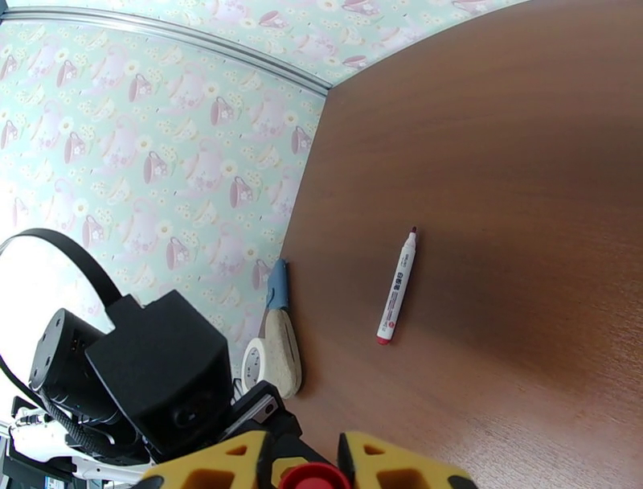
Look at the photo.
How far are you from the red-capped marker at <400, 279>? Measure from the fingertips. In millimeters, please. Something like 278 millimeters.
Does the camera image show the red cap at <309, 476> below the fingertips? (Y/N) Y.
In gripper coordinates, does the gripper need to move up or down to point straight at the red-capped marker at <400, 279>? Move the gripper down.
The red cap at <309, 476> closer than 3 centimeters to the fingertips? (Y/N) Y
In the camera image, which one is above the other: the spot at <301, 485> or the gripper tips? In the camera image, the gripper tips are above the spot at <301, 485>.
